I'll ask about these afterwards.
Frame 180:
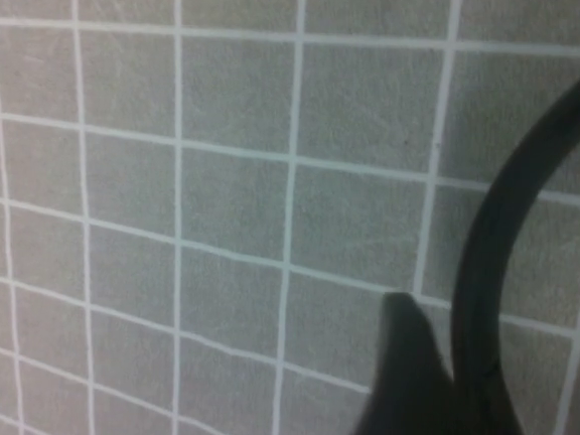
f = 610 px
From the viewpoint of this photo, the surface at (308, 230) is 202 mm away.
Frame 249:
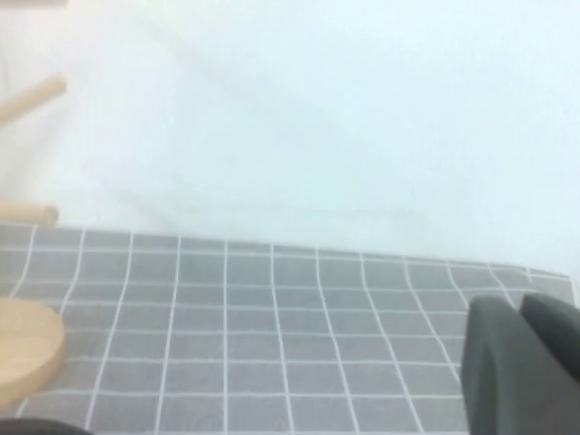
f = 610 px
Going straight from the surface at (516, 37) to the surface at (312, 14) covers 178 mm.
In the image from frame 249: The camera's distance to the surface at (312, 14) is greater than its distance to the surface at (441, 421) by 99 mm.
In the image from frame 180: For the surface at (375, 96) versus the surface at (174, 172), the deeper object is the surface at (174, 172).
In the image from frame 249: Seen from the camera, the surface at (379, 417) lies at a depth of 421 mm.
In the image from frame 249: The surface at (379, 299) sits 555 mm from the camera.
